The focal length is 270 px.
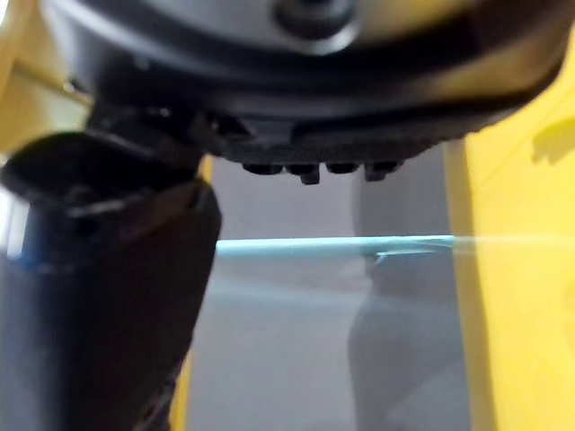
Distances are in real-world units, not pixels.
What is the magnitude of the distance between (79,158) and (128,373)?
0.159ft

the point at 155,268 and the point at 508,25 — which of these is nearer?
the point at 508,25

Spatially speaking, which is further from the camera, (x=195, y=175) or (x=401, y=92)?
(x=195, y=175)

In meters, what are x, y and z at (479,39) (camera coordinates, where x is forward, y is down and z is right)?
(0.040, -0.027, 0.028)

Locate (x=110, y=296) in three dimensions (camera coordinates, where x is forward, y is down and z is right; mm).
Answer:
(53, 15, -36)

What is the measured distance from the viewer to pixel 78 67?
1.77 inches

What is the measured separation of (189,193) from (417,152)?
5.7 cm

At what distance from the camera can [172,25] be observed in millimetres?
40

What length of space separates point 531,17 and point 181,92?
0.181ft

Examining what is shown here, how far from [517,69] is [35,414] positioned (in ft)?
0.349

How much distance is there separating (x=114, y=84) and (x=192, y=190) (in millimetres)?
25

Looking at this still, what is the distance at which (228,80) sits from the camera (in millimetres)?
44

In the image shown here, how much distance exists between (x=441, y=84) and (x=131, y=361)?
0.275ft

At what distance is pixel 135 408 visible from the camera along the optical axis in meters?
0.067

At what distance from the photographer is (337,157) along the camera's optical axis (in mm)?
74

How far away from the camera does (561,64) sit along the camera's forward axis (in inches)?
1.82

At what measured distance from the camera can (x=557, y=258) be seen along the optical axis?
0.211 m

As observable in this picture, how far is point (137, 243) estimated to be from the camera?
55mm

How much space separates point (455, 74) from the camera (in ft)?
0.141

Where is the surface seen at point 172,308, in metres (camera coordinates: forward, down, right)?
(0.069, 0.022, -0.031)
